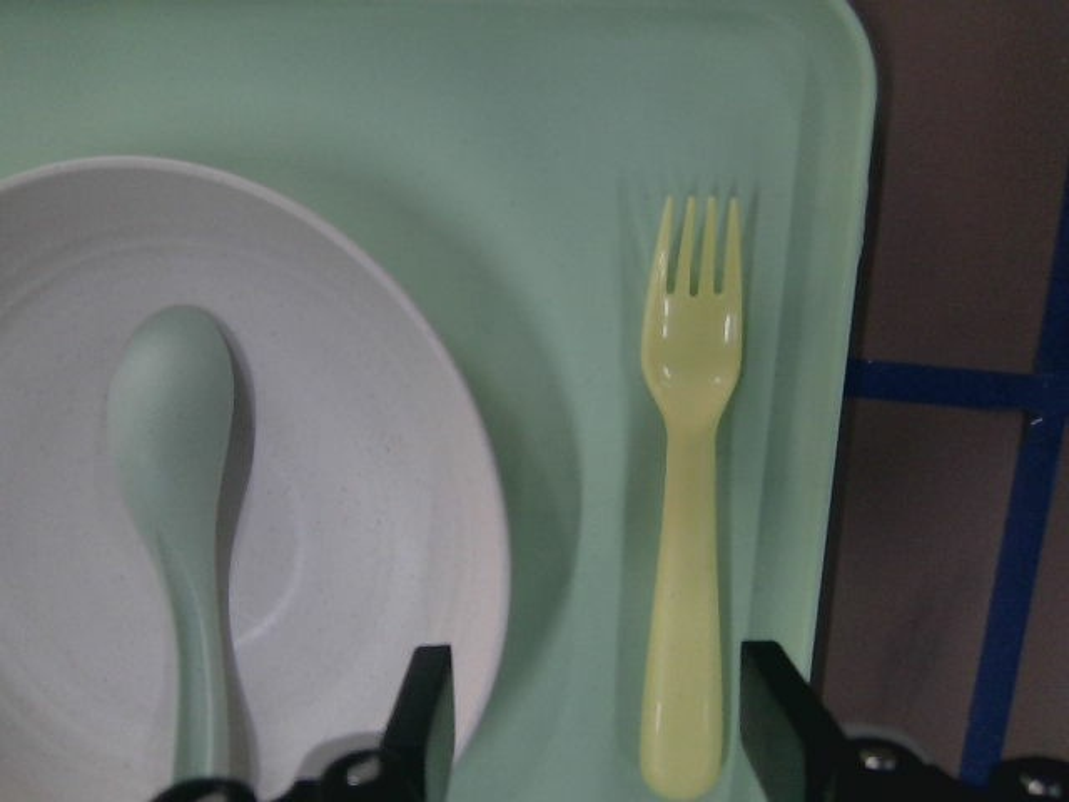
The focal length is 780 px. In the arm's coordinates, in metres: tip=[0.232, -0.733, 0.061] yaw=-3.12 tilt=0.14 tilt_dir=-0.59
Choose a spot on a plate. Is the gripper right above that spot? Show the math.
Plate: at (364, 533)
Going straight down, the gripper lands at: (606, 607)
Offset right in the picture ≈ -0.067 m
Offset up in the picture ≈ 0.021 m
Picture right, in the arm's axes = (cos(yaw), sin(yaw)) = (cos(-3.12), sin(-3.12)) = (-1.000, -0.022)
Picture up, in the arm's axes = (-sin(yaw), cos(yaw)) = (0.022, -1.000)
Move = offset right × picture right + offset up × picture up = -0.067 × (-1.000, -0.022) + 0.021 × (0.022, -1.000) = (0.067, -0.020) m
Target = tip + move = (0.232, -0.733) + (0.067, -0.020) = (0.299, -0.753) m
Length of the move = √(0.067² + (-0.020)²) = 0.070 m
Lined up (within 0.02 m)? 0.070 ≥ 0.02, so no
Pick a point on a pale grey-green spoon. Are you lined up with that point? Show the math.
Pale grey-green spoon: at (172, 385)
Going straight down, the gripper lands at: (606, 607)
Offset right in the picture ≈ -0.112 m
Offset up in the picture ≈ 0.063 m
Picture right, in the arm's axes = (cos(yaw), sin(yaw)) = (cos(-3.12), sin(-3.12)) = (-1.000, -0.022)
Picture up, in the arm's axes = (-sin(yaw), cos(yaw)) = (0.022, -1.000)
Move = offset right × picture right + offset up × picture up = -0.112 × (-1.000, -0.022) + 0.063 × (0.022, -1.000) = (0.113, -0.061) m
Target = tip + move = (0.232, -0.733) + (0.113, -0.061) = (0.345, -0.794) m
Length of the move = √(0.113² + (-0.061)²) = 0.128 m
Lined up (within 0.02 m)? 0.128 ≥ 0.02, so no
